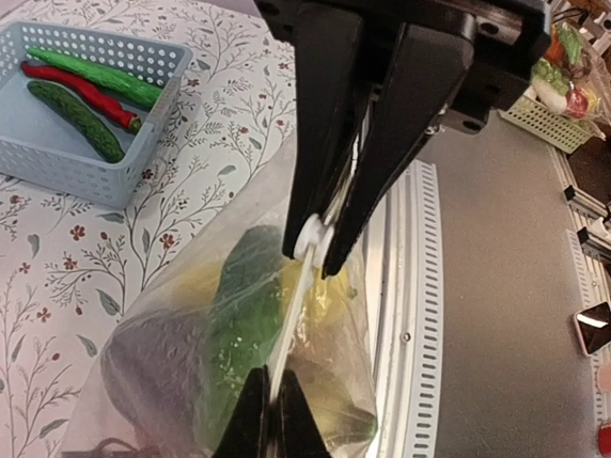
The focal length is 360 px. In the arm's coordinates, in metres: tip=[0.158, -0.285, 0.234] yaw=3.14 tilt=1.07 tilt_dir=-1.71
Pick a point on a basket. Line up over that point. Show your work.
Basket: pixel (53, 161)
Going straight down, the gripper lands at: (207, 407)
Error right in the picture ≈ -0.171 m
Error up in the picture ≈ 0.195 m
Picture right, in the arm's axes = (cos(yaw), sin(yaw)) = (cos(3.14), sin(3.14)) = (-1.000, 0.002)
Picture up, in the arm's axes = (-sin(yaw), cos(yaw)) = (-0.002, -1.000)
Move = error right · picture right + error up · picture up = -0.171 · (-1.000, 0.002) + 0.195 · (-0.002, -1.000) = (0.171, -0.195) m
New position = tip + move = (0.158, -0.285) + (0.171, -0.195) = (0.329, -0.480) m
Distance to move = √(0.171² + (-0.195)²) = 0.259 m
Lined up before the move (within 0.02 m)? 0.259 ≥ 0.02, so no
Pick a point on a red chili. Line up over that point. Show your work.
Red chili: pixel (104, 103)
Going straight down, the gripper lands at: (207, 407)
Error right in the picture ≈ -0.165 m
Error up in the picture ≈ 0.331 m
Picture right, in the arm's axes = (cos(yaw), sin(yaw)) = (cos(3.14), sin(3.14)) = (-1.000, 0.002)
Picture up, in the arm's axes = (-sin(yaw), cos(yaw)) = (-0.002, -1.000)
Move = error right · picture right + error up · picture up = -0.165 · (-1.000, 0.002) + 0.331 · (-0.002, -1.000) = (0.164, -0.331) m
New position = tip + move = (0.158, -0.285) + (0.164, -0.331) = (0.322, -0.616) m
Distance to move = √(0.164² + (-0.331)²) = 0.369 m
Lined up before the move (within 0.02 m)? 0.369 ≥ 0.02, so no
